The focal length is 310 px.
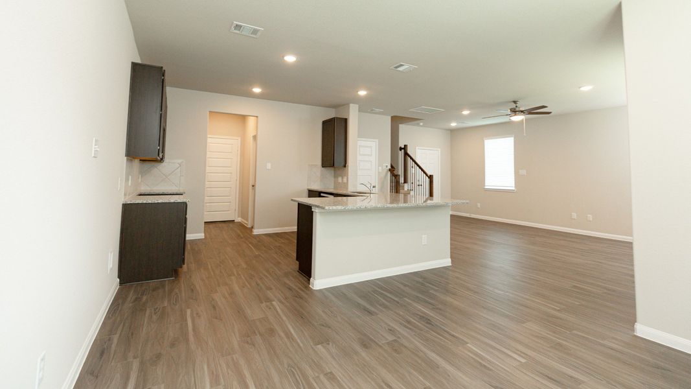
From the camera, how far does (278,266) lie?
3898mm

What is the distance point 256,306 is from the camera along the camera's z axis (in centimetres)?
266

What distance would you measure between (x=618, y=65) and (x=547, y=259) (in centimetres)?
276

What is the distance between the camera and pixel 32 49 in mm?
1055

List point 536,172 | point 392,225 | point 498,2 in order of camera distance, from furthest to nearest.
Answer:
point 536,172
point 392,225
point 498,2

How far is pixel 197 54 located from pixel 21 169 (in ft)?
11.1

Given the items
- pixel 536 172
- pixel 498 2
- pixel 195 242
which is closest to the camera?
pixel 498 2

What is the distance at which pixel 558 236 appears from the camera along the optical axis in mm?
6289

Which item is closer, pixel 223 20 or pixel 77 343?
pixel 77 343

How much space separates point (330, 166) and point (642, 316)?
16.7 feet

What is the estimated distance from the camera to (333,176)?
6.87m

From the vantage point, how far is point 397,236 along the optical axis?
3.68m

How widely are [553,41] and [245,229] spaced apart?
6046 mm

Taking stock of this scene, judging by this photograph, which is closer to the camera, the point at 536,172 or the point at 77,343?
the point at 77,343

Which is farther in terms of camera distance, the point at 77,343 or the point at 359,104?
the point at 359,104

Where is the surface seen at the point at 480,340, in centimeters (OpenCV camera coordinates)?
(95, 102, 216)

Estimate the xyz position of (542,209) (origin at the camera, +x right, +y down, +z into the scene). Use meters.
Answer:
(4.77, 0.37, 7.42)

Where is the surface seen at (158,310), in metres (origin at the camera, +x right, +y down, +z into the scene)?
(-1.54, 0.96, 2.53)

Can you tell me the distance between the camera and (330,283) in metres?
3.20

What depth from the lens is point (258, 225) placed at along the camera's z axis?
6059mm

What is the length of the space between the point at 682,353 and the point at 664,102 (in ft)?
5.58

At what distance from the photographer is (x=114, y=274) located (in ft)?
9.50

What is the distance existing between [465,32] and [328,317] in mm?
3074
